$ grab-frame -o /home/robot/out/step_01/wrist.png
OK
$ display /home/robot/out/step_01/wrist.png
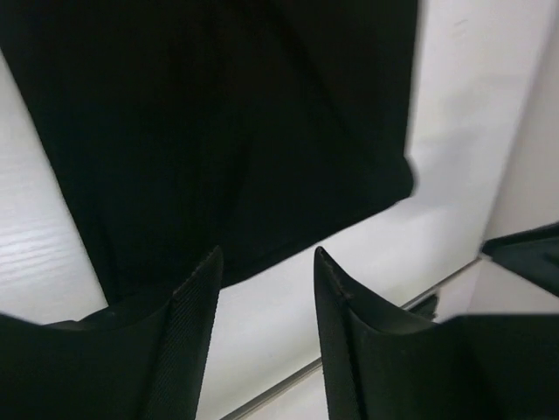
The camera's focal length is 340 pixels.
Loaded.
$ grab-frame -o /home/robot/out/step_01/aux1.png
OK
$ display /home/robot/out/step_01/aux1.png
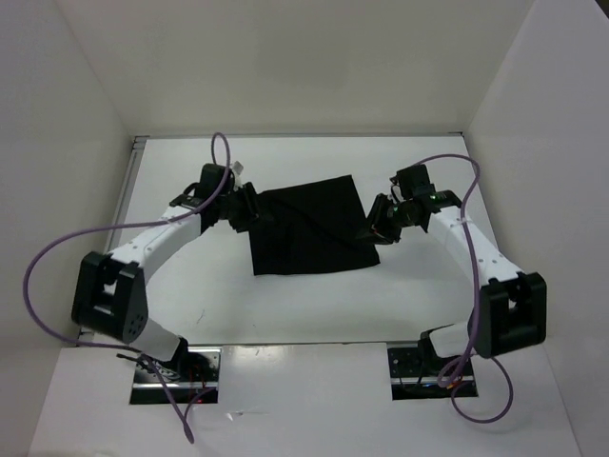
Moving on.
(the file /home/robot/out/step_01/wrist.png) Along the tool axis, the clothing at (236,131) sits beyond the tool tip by 5 in.
